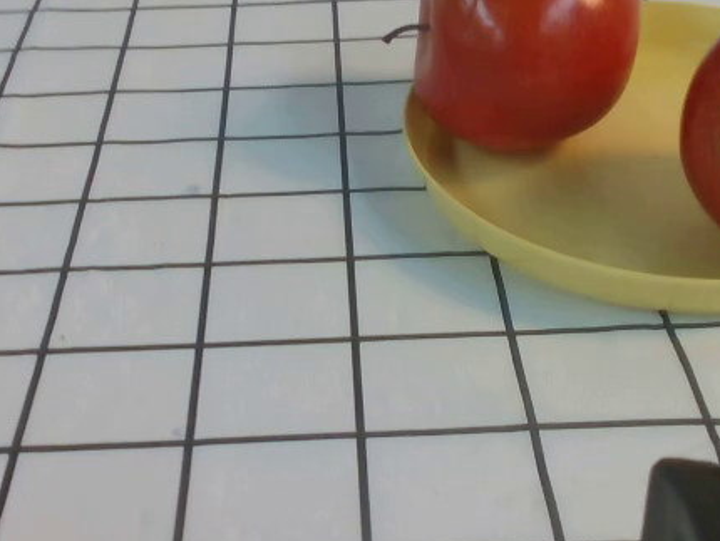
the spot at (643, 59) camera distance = 436 millimeters.
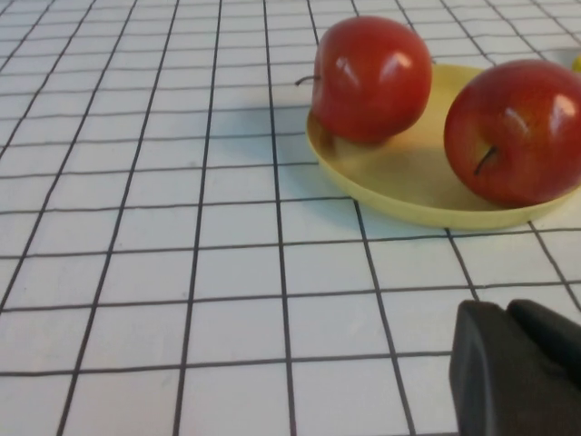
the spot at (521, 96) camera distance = 283 millimeters.
